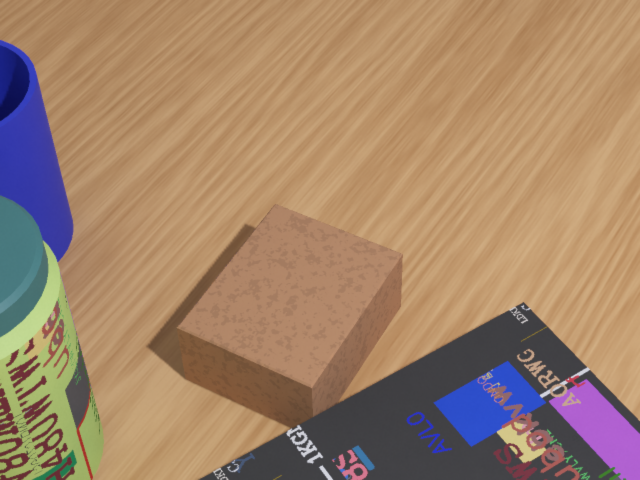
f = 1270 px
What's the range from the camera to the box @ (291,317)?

54.3 cm

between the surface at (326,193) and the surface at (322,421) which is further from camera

the surface at (326,193)

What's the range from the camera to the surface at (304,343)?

53.4 cm

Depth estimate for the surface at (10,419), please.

46.5 cm

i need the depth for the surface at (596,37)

72.4 cm

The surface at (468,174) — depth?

65.3 cm

